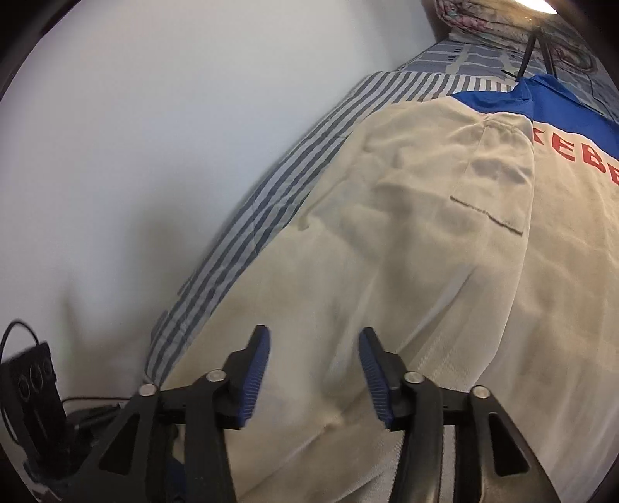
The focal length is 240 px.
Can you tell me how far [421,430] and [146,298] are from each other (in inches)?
14.80

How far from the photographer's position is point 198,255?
0.349 meters

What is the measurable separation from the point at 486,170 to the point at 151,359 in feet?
1.616

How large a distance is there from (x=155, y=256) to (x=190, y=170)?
5.17 inches

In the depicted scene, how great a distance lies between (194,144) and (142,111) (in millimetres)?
93

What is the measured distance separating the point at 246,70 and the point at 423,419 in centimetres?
41.9

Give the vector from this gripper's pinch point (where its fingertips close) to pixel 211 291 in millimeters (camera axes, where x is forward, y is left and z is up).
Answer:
(157, 121, 6)

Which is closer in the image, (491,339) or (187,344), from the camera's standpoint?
(491,339)

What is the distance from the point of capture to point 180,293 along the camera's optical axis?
0.333 m

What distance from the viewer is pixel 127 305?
0.936ft

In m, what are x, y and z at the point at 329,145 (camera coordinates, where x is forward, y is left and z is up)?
(0.324, -0.034, 0.181)

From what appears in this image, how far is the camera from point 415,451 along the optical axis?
0.141 feet

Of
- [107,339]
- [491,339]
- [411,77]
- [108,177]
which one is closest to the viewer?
[491,339]

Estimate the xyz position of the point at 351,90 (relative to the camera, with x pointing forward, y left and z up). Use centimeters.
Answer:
(42.5, -10.1, 39.5)

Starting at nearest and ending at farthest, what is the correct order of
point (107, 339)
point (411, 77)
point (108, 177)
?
point (108, 177) → point (107, 339) → point (411, 77)

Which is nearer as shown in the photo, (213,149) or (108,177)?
(108,177)

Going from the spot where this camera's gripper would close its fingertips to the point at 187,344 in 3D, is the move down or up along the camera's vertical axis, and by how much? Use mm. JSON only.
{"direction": "down", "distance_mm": 61}

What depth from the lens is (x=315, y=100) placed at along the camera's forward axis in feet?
1.245

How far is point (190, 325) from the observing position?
27.9cm

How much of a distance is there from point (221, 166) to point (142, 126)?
138mm

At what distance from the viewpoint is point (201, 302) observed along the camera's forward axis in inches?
11.27

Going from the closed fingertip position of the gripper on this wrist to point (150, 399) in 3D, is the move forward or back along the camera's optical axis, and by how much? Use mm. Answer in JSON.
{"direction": "back", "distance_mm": 73}

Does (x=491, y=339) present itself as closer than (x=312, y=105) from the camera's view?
Yes

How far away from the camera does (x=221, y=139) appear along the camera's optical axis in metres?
0.299

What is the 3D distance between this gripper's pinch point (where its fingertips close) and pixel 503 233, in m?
0.160

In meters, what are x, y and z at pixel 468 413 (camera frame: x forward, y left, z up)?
(0.053, -0.051, -0.046)

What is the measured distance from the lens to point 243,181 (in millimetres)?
357
